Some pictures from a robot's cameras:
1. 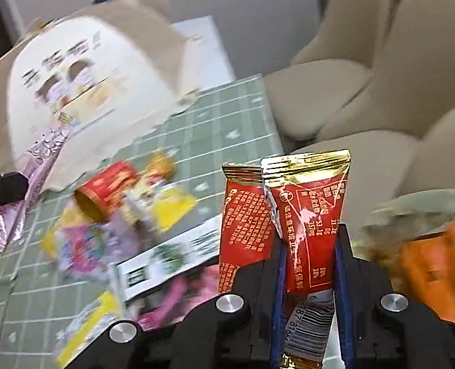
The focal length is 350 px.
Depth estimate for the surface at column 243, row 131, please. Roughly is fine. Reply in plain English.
Maybe 54 centimetres.
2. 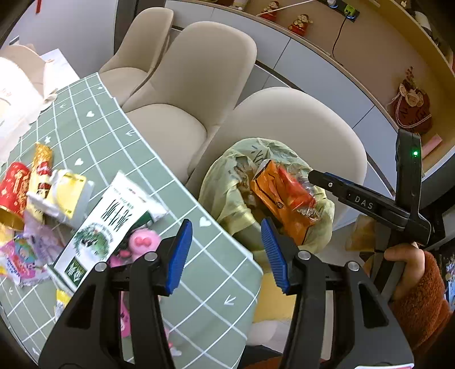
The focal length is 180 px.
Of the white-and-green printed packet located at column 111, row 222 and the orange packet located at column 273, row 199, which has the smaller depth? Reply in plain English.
The white-and-green printed packet, I think.
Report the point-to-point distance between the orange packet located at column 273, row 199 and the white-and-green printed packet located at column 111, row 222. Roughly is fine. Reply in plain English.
It's about 22 centimetres.
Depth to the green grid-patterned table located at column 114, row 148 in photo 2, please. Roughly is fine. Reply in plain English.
Somewhere near 23 centimetres.
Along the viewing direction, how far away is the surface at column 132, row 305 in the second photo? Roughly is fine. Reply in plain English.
Depth: 4 centimetres.
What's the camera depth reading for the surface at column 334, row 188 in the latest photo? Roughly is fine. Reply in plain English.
Its depth is about 17 centimetres.
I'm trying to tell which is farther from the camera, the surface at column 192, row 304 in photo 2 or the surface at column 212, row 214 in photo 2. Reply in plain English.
The surface at column 212, row 214 in photo 2 is the more distant one.
